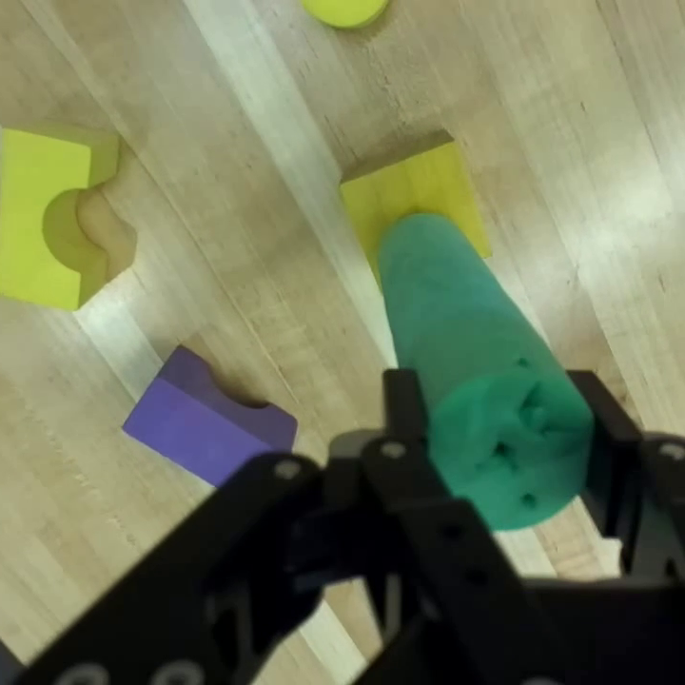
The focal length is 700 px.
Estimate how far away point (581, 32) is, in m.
0.303
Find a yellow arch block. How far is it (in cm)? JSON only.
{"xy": [60, 158], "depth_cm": 29.2}
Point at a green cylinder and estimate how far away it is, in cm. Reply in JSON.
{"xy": [508, 434], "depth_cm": 14.3}
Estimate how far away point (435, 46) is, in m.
0.307
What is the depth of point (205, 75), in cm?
31.4
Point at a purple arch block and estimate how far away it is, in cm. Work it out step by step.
Position in the image: (208, 431)
Opposite edges: (186, 468), (231, 398)
Size in the image = √((231 − 186)² + (468 − 398)²) = 83 px
Actual size ≈ 4.0 cm
Distance = focal length × actual size / size in the image = 700 × 4.0 / 83 = 33.7 cm
